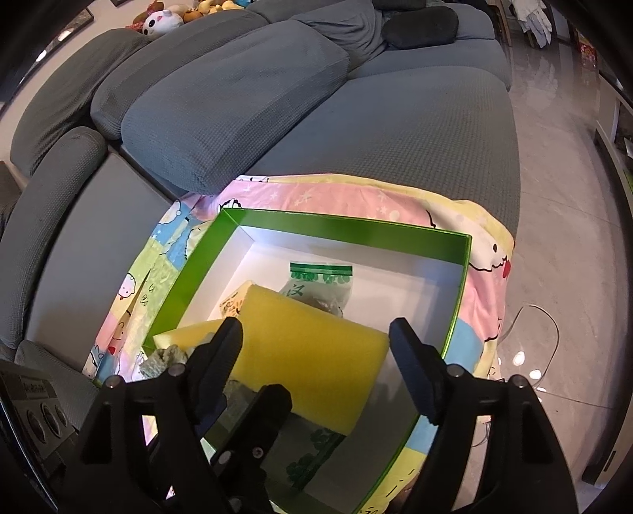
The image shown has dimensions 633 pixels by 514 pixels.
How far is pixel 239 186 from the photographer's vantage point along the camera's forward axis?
0.469 m

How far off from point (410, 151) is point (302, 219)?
8.46 inches

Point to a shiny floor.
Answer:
[562, 198]

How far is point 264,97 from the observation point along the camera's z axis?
0.481 metres

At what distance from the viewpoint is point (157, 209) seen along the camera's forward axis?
1.801 ft

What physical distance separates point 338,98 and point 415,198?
1.623 feet

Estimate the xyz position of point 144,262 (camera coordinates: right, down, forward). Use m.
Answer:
(-0.454, 0.010, 0.513)

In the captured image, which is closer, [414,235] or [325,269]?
[414,235]

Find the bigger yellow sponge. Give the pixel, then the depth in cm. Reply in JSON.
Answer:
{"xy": [312, 363], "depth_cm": 11.2}

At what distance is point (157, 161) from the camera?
41.6 centimetres

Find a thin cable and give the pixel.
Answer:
(558, 336)

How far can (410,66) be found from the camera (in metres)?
0.563

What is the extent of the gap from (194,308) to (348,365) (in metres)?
0.233

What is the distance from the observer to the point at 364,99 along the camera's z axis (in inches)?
19.48

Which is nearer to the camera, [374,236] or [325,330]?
[325,330]

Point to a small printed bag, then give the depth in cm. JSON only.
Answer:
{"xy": [321, 288], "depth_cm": 19.1}

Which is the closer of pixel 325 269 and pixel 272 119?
pixel 325 269

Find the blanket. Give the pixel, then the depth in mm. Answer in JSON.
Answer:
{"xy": [487, 276], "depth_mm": 197}

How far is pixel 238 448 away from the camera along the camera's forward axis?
0.224ft

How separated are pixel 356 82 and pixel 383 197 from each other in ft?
1.924

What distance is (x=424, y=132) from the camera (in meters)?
0.325

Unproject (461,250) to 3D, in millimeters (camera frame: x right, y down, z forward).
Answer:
(97, -6, 145)
